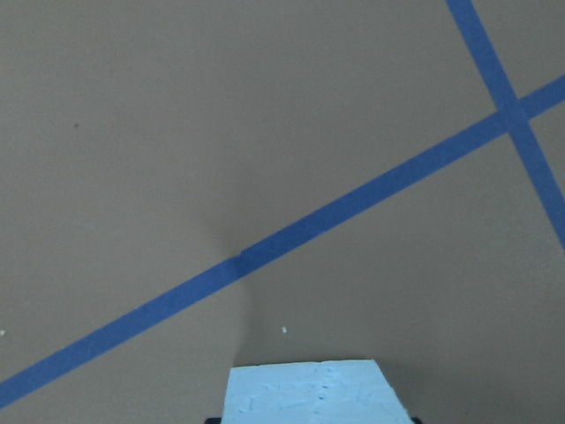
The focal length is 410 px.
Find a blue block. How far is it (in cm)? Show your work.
Location: (332, 392)
Endpoints: (227, 392), (394, 392)
Apparent span = 394 - 227 = 167 px
Real span ≈ 6.1 cm
Distance = focal length * real span / apparent span = 410 * 6.1 / 167 = 15.0 cm
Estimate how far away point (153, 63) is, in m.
0.167
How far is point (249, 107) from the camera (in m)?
0.171
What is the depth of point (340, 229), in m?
0.177
